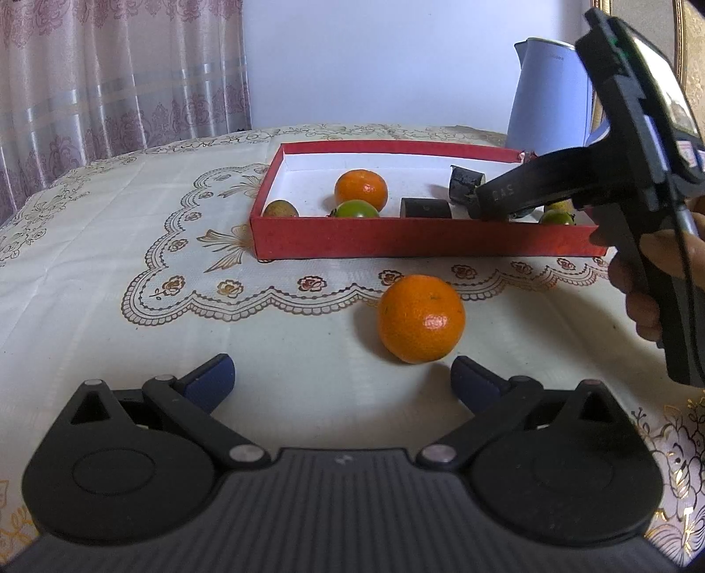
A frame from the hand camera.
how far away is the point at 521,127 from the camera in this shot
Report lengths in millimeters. 448 mm
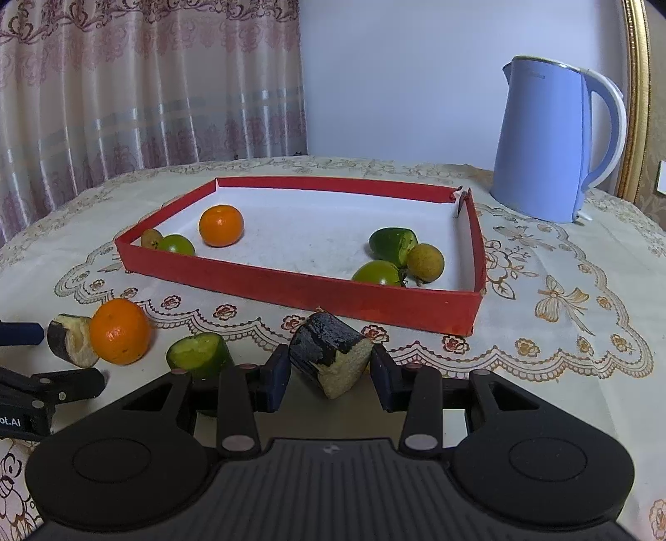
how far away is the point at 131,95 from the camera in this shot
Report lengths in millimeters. 673 mm
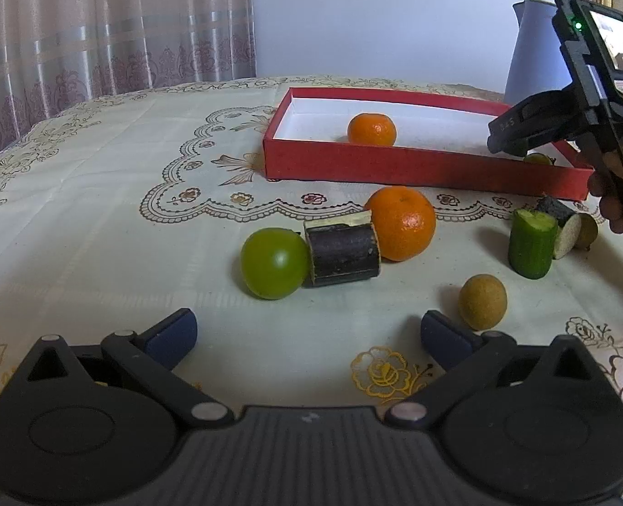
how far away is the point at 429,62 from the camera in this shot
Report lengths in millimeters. 967 mm
